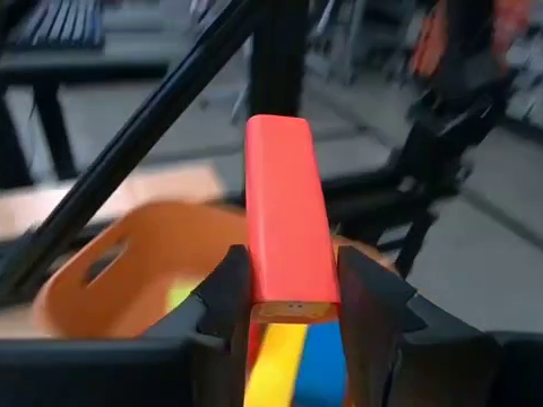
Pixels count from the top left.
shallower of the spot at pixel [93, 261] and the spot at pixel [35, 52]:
The spot at pixel [93, 261]
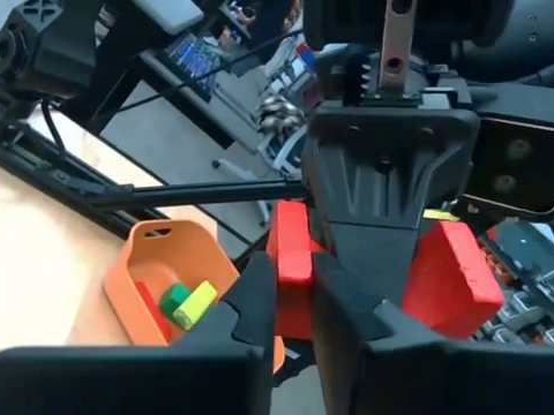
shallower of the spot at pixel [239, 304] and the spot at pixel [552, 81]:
The spot at pixel [239, 304]
